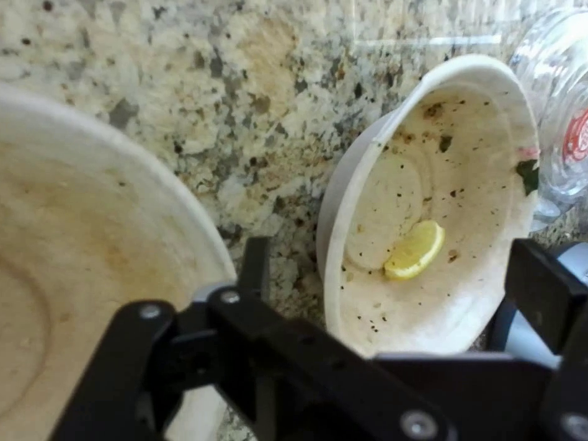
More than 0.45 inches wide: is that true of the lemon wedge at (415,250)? yes
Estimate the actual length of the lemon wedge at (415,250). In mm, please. 52
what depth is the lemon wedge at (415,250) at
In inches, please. 12.7
